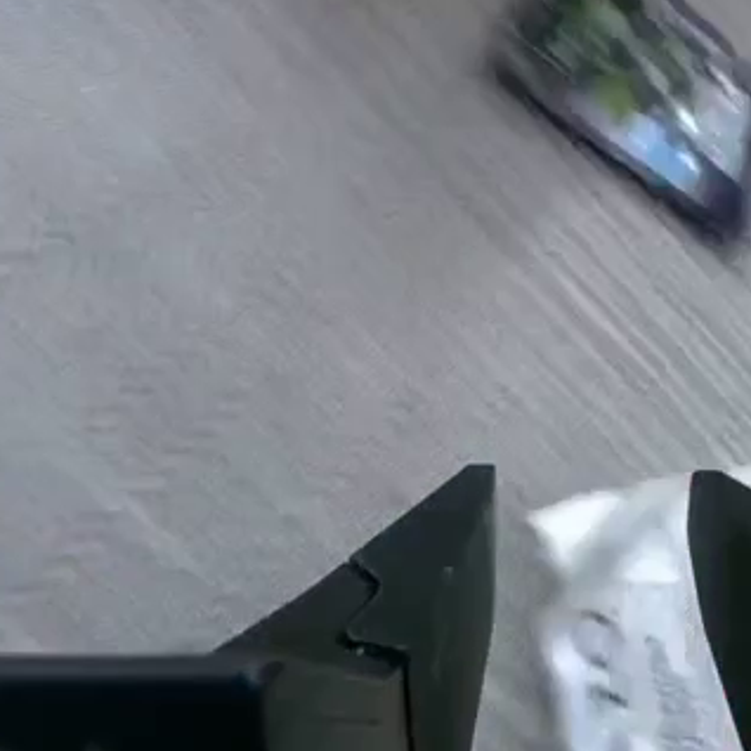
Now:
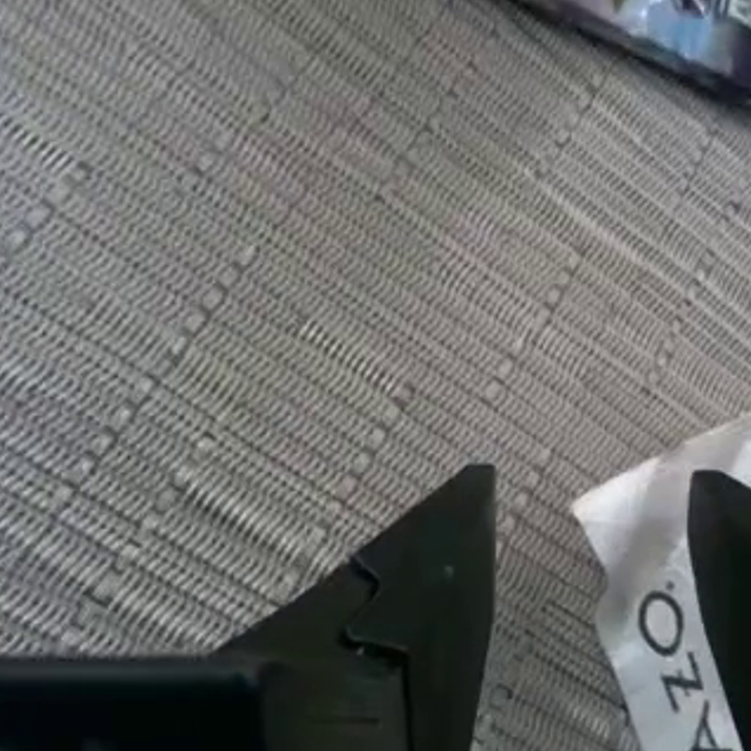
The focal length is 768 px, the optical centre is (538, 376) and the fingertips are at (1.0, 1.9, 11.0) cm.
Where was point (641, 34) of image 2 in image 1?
[636, 156]
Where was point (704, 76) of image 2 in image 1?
[684, 201]
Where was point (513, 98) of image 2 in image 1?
[532, 186]
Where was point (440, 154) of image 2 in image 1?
[469, 217]
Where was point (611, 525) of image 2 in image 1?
[574, 544]
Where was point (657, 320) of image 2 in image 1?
[627, 388]
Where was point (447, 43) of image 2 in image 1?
[484, 131]
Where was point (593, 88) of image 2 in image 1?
[596, 192]
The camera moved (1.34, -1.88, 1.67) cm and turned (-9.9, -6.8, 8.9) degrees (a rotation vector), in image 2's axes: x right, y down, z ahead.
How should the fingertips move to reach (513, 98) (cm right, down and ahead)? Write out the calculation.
In image 1: (532, 186)
Lens distortion: small
Corrected for the turn = (532, 186) rotated by (9.9, 6.8, -8.9) degrees = (584, 33)
Parallax in x = 584 - 513 = 71 px
Pixels from centre = 584 - 538 = 46 px
Depth = (focal length · move right - pixels from centre · move ahead) / parallax = (768 · 1.34 - 46 · 1.67) / 71 = (1029.12 - 76.82) / 71 = 952.3 / 71 = 13.4 cm
Right of the camera = (x - centre x) · depth / focal length = (513 - 538) · 13.4 / 768 = -0.4 cm
Down from the camera = (y - centre y) · depth / focal length = (98 - 376) · 13.4 / 768 = -4.9 cm
From the fingertips = (right, down, depth) - fingertips = (-0.4, -4.9, 13.4) - (1.0, 1.9, 11.0) = (-1.4, -6.8, 2.4) cm
Between the fingers? no
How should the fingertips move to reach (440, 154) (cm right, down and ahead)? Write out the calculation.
In image 1: (469, 217)
Lens distortion: small
Corrected for the turn = (469, 217) rotated by (9.9, 6.8, -8.9) degrees = (524, 80)
Parallax in x = 524 - 440 = 84 px
Pixels from centre = 524 - 538 = -14 px
Depth = (focal length · move right - pixels from centre · move ahead) / parallax = (768 · 1.34 - (-14) · 1.67) / 84 = (1029.12 - (-23.38)) / 84 = 1052.5 / 84 = 12.5 cm
Right of the camera = (x - centre x) · depth / focal length = (440 - 538) · 12.5 / 768 = -1.6 cm
Down from the camera = (y - centre y) · depth / focal length = (154 - 376) · 12.5 / 768 = -3.6 cm
From the fingertips = (right, down, depth) - fingertips = (-1.6, -3.6, 12.5) - (1.0, 1.9, 11.0) = (-2.6, -5.5, 1.5) cm
Between the fingers? no
